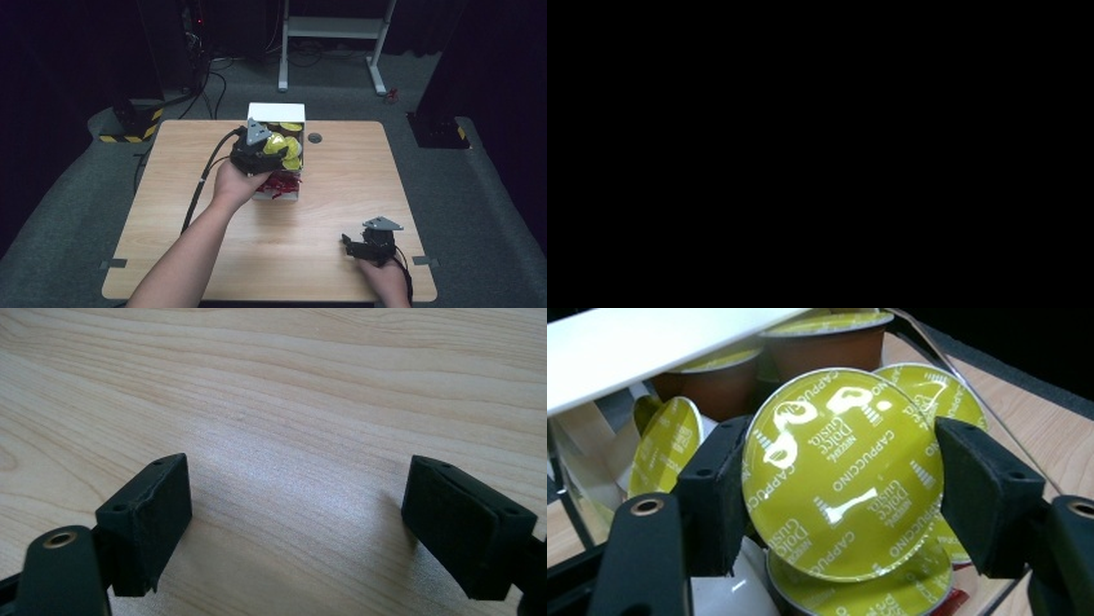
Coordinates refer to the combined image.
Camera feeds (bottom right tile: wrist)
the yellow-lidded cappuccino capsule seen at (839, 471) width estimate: 45 mm
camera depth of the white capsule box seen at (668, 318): 134 mm
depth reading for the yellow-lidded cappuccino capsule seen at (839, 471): 76 mm
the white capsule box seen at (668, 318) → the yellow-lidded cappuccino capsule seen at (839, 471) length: 98 mm
